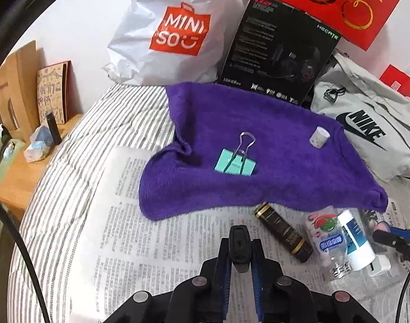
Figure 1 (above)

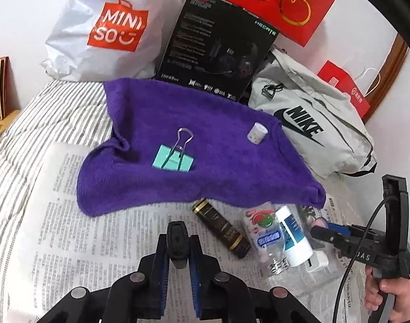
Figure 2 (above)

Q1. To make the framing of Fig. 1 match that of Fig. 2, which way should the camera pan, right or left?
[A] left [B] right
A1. B

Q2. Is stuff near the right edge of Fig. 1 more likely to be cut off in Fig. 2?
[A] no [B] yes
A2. A

